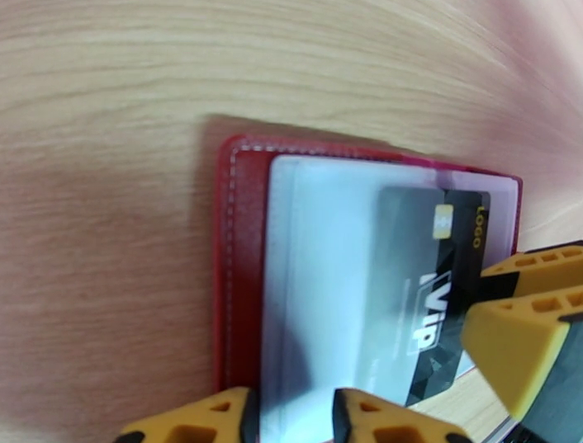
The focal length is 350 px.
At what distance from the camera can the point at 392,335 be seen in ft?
0.351

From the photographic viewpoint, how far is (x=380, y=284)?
10.0 centimetres

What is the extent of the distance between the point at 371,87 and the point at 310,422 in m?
0.108

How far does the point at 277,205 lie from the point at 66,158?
5.1 cm

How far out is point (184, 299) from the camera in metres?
0.082

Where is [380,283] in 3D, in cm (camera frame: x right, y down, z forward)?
(2.6, 1.8, 10.0)

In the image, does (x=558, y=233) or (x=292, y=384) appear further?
(x=558, y=233)

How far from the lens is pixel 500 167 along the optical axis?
144mm

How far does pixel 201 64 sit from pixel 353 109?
0.150 ft

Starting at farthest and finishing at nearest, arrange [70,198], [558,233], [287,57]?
[558,233] > [287,57] > [70,198]

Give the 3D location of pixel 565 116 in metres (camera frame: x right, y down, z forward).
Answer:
(0.223, -0.088, 0.201)

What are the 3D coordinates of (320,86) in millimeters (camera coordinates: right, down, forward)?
(8, -38, 91)

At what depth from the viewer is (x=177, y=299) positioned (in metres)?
0.081

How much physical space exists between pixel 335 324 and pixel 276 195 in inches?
1.63

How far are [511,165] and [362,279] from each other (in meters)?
0.118

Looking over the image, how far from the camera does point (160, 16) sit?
2.66 inches

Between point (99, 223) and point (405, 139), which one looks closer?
point (99, 223)

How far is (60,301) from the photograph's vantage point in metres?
0.066

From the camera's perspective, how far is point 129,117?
0.069 metres

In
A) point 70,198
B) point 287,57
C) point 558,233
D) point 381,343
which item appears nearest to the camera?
point 70,198

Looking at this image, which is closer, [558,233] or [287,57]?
[287,57]

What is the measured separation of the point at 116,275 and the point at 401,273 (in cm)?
8.1

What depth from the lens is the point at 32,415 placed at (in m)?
0.062
